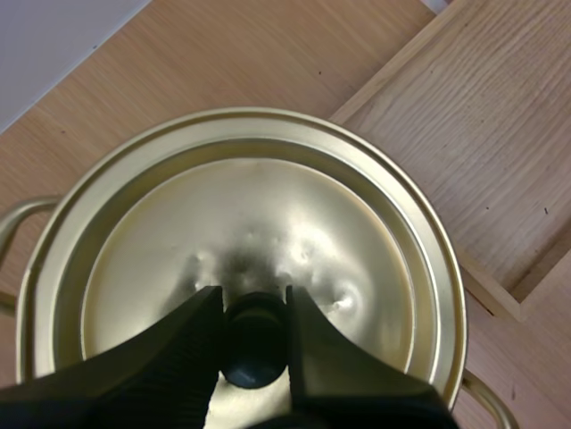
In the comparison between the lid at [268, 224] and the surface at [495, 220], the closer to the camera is the lid at [268, 224].
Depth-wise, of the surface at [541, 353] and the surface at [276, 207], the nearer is the surface at [276, 207].
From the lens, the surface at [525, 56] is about 22.8cm away.
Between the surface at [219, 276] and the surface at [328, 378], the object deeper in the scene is the surface at [219, 276].
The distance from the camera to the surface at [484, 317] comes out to 21.9cm.
